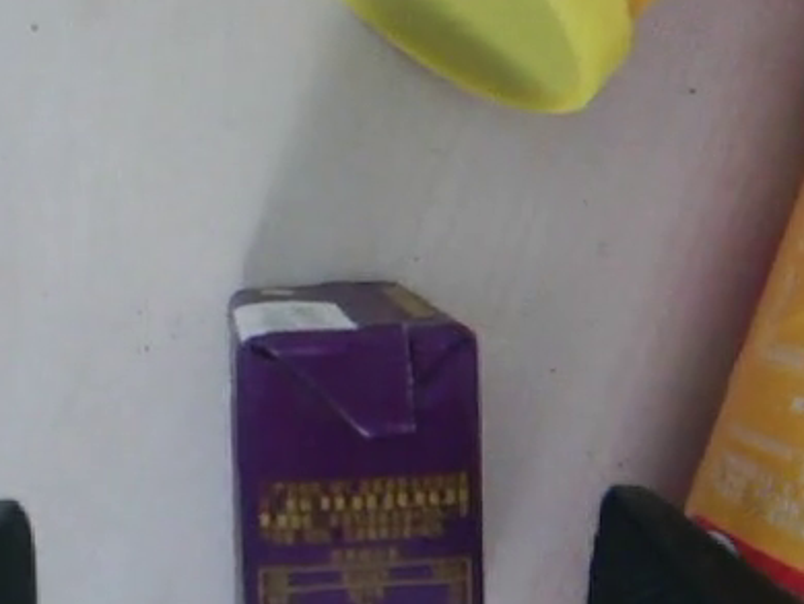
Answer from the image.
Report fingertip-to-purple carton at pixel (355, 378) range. About 2.4 cm
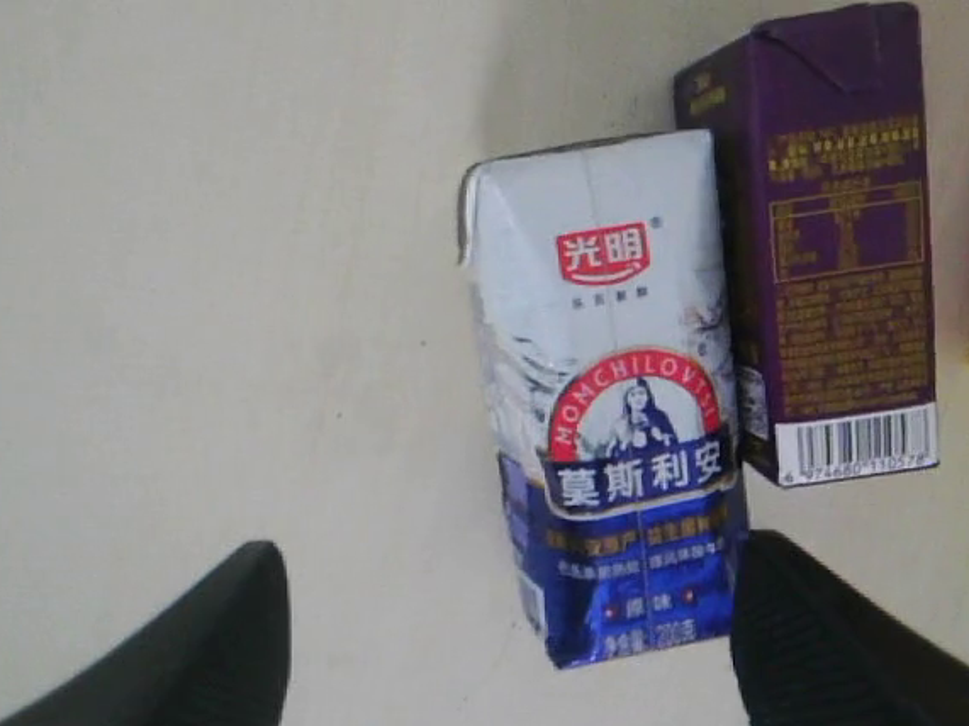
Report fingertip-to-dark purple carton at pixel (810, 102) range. About 10.0 cm
